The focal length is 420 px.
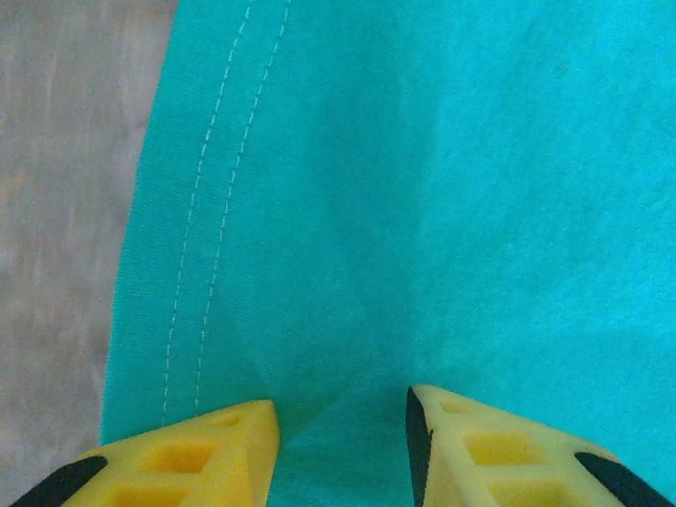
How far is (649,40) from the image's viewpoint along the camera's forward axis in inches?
3.36

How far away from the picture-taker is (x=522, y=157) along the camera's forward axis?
0.285 ft

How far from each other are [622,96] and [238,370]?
100 millimetres

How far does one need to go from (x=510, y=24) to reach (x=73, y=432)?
0.409 feet

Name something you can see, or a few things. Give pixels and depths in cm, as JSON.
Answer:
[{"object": "teal t-shirt", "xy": [423, 158], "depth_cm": 8.4}]

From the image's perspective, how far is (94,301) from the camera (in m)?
0.084

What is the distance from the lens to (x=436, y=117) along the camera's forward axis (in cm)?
8.3

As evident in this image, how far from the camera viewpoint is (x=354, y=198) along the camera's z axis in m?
0.084

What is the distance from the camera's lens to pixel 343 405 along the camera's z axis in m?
0.092

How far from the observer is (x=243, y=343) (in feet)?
0.284

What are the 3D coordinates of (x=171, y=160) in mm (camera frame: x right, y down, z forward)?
(-31, -18, 80)

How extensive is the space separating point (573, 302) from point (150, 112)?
9.8 centimetres

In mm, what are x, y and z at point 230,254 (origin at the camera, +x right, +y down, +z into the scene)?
(-20, 0, 83)

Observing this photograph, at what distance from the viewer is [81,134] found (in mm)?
78

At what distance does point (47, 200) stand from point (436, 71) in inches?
3.15
